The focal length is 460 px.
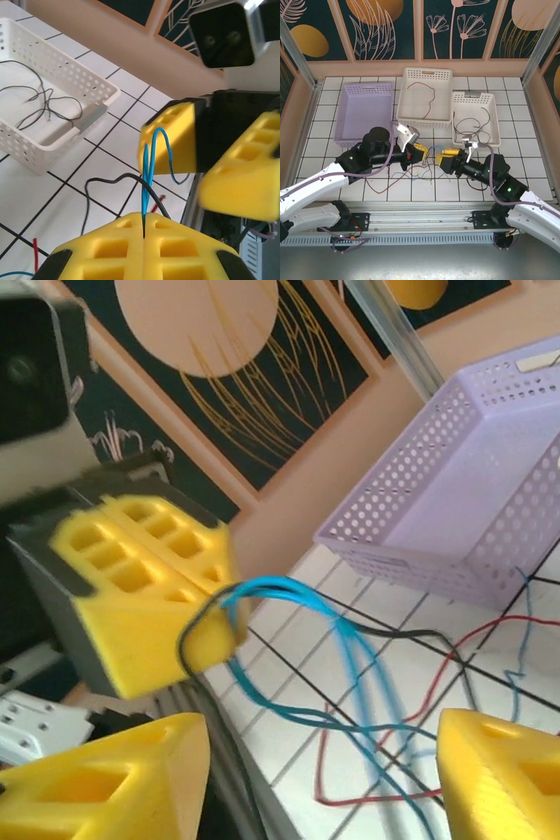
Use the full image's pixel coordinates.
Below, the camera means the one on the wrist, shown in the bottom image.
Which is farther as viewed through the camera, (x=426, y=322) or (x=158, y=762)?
(x=426, y=322)

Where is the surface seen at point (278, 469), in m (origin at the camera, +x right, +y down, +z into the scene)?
(-0.002, -0.157, 0.807)

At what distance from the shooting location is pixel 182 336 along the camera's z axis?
72.2 centimetres

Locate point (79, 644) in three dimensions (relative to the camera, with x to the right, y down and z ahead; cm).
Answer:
(-5.7, 2.4, 13.6)

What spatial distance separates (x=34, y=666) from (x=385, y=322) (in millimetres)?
854

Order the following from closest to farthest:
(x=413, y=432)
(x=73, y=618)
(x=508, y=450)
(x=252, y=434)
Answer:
(x=73, y=618) < (x=508, y=450) < (x=413, y=432) < (x=252, y=434)

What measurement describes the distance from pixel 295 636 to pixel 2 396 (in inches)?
19.67

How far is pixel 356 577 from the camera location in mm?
601

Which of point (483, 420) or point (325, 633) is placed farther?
point (483, 420)

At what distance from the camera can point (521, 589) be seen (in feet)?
1.285

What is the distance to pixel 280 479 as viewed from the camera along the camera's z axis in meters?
0.811

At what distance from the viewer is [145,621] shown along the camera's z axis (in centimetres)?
12.0

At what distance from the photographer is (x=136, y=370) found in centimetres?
70.5

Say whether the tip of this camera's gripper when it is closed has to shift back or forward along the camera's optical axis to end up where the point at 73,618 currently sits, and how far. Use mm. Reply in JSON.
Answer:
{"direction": "forward", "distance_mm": 35}

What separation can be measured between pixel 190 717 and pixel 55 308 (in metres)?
0.128

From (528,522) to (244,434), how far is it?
515 millimetres

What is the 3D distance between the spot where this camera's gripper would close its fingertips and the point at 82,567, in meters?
0.079

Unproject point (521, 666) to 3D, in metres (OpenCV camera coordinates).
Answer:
(0.186, 0.083, 0.342)

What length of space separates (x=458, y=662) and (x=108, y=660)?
33.5 cm

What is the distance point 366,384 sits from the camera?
84.8 cm

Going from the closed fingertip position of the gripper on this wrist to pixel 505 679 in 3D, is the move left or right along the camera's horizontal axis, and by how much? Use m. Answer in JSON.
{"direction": "right", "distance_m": 0.166}

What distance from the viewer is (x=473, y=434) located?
643mm

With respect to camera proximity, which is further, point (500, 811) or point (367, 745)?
point (367, 745)

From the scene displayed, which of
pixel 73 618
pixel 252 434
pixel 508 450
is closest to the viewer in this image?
pixel 73 618

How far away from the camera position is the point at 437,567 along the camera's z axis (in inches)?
14.90

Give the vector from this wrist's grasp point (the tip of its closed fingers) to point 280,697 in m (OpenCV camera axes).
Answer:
(-0.007, 0.124, 0.442)

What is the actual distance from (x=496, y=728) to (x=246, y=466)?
0.740 m
